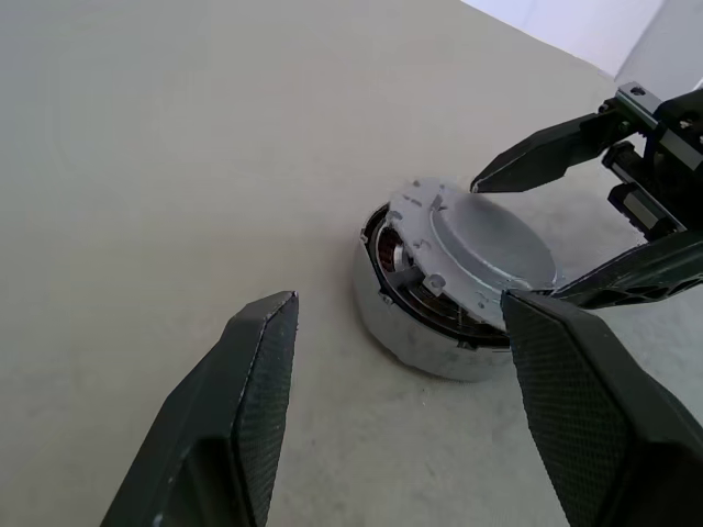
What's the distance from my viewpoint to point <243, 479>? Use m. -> about 0.063 metres
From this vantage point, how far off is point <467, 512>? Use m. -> about 0.145 metres
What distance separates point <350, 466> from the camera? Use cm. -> about 14.8 centimetres
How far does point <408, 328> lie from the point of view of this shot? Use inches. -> about 6.7 inches
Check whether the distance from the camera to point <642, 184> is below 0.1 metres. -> no
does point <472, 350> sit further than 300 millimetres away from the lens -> no
